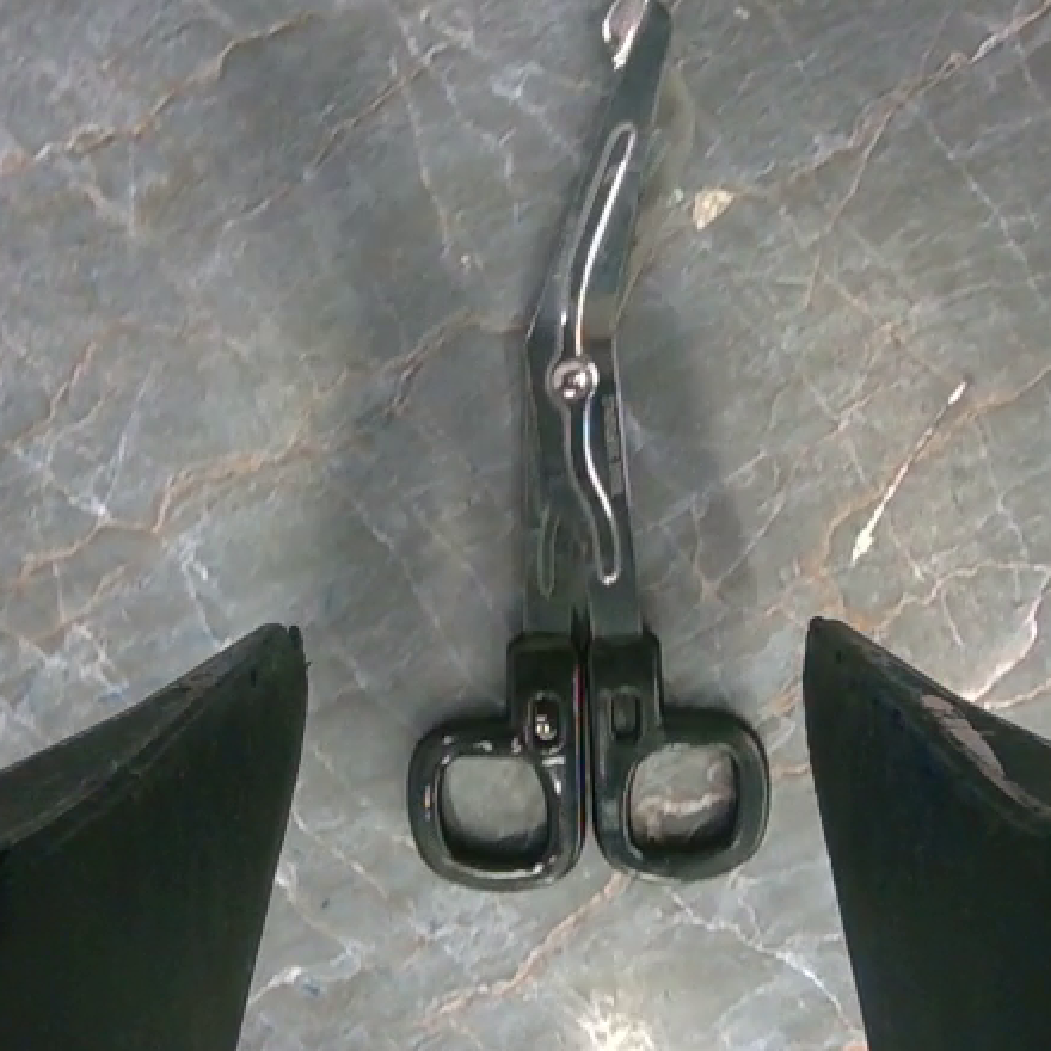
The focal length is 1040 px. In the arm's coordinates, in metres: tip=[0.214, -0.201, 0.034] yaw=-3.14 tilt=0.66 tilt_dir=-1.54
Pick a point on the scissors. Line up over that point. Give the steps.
Scissors: at (586, 724)
Going straight down, the gripper lands at: (553, 598)
Offset right in the picture ≈ 0.006 m
Offset up in the picture ≈ -0.022 m
Picture right, in the arm's axes = (cos(yaw), sin(yaw)) = (cos(-3.14), sin(-3.14)) = (-1.000, -0.002)
Picture up, in the arm's axes = (-sin(yaw), cos(yaw)) = (0.002, -1.000)
Move = offset right × picture right + offset up × picture up = 0.006 × (-1.000, -0.002) + (-0.022) × (0.002, -1.000) = (-0.006, 0.022) m
Goal = tip + move = (0.214, -0.201) + (-0.006, 0.022) = (0.208, -0.179) m
Length of the move = √((-0.006)² + 0.022²) = 0.023 m
Lined up already (within 0.02 m)? 0.023 ≥ 0.02, so no
